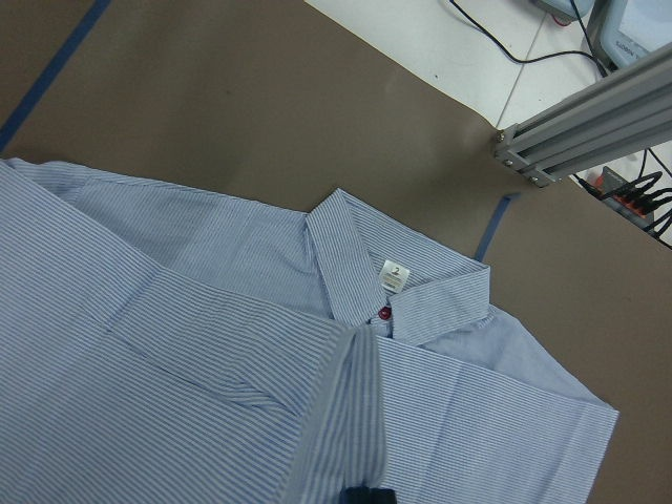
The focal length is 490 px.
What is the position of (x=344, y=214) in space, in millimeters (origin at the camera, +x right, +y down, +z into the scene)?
(7, -35, 429)

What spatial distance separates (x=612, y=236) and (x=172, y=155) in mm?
454

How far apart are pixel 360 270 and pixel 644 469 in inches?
14.71

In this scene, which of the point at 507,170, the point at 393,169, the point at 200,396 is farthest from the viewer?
the point at 507,170

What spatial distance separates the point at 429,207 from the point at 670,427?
0.36 meters

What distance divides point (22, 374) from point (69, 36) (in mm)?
261

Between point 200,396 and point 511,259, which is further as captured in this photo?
point 511,259

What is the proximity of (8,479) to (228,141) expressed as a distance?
0.29 metres

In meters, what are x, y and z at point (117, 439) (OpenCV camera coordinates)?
(-0.147, 0.123, 0.326)

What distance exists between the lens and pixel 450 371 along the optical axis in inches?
17.63

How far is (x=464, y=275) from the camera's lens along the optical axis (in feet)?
1.49

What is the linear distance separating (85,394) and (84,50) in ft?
0.87

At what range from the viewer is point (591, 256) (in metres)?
0.52

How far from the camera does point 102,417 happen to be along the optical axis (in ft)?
1.10

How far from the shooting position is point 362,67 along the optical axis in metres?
0.46

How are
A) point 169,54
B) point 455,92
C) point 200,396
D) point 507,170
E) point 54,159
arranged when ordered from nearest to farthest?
point 200,396 → point 54,159 → point 169,54 → point 507,170 → point 455,92

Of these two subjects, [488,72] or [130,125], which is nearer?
[130,125]

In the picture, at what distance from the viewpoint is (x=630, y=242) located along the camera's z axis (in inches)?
21.02

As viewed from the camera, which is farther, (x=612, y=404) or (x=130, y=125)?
(x=612, y=404)

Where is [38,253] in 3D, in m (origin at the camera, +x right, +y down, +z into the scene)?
(-0.217, -0.001, 0.354)

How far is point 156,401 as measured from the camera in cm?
33.5

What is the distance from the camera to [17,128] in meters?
0.36

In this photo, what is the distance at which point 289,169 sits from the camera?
426 mm
